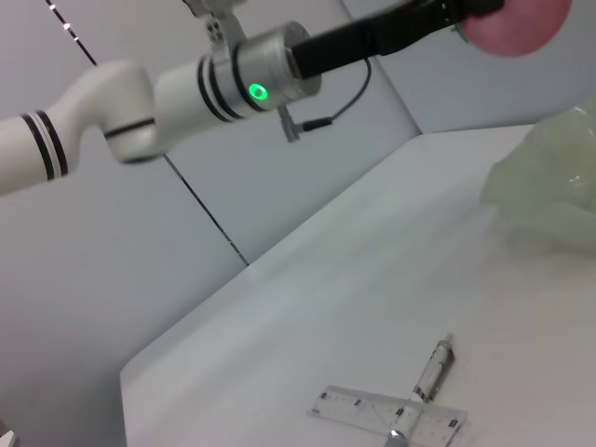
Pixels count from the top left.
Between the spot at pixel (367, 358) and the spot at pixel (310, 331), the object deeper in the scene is the spot at pixel (310, 331).
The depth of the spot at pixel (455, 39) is 28.2 in.
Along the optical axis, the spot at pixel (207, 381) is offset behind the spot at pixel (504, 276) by 6.0 in.
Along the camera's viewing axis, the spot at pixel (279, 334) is 23.8 in out.
